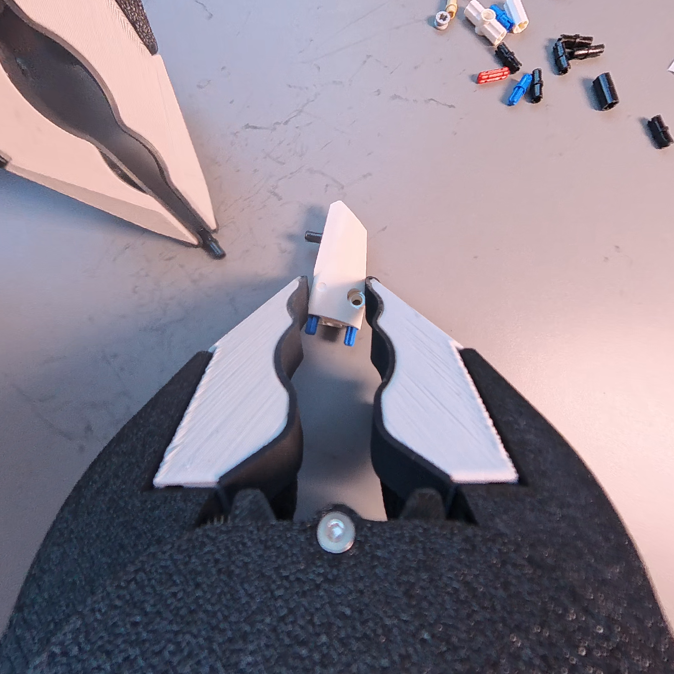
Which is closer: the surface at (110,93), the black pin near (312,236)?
It looks like the surface at (110,93) is nearer.

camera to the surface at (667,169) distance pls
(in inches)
6 in, roughly.

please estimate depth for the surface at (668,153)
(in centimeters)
The camera is 16 cm from the surface at (668,153).

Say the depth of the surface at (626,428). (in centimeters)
It's roughly 15 cm from the lens.

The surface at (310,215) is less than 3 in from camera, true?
Nope.

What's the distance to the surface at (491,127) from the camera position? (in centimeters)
Around 16 cm.

